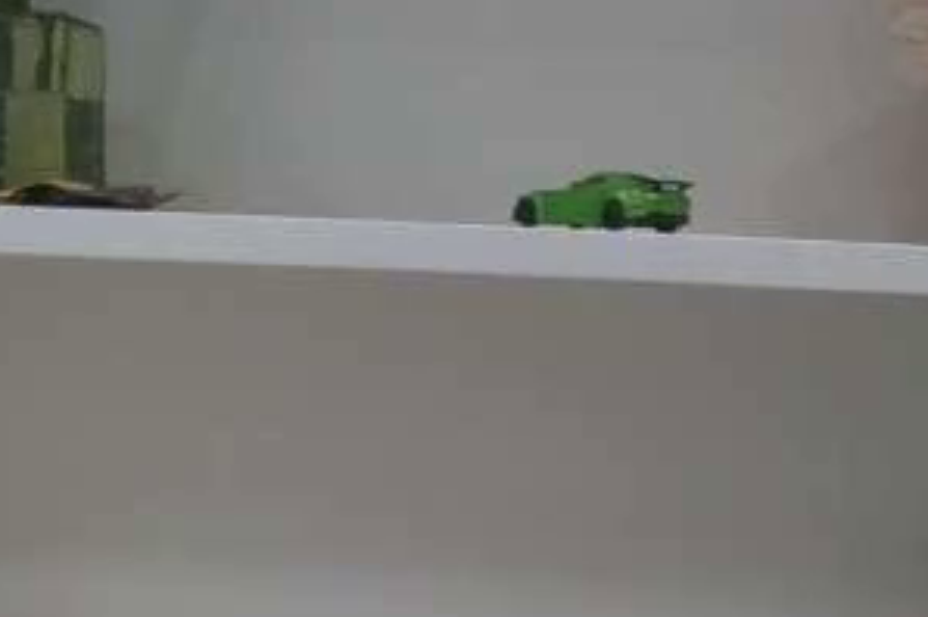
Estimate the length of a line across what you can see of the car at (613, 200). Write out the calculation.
Real span ≈ 7.7 cm
Edges: (518, 197), (690, 204)
Apparent span = √((690 − 518)² + (204 − 197)²) = 172 px
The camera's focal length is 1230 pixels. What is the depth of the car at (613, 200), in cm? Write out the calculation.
Distance from the camera = focal length × real span / apparent span = 1230 × 7.7 / 172 = 55.1 cm
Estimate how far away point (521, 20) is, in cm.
67.2
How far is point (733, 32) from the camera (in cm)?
66.9
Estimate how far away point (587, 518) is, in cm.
72.6
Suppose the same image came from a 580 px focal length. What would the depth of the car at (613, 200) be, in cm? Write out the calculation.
Distance from the camera = focal length × real span / apparent span = 580 × 7.7 / 172 = 26.0 cm
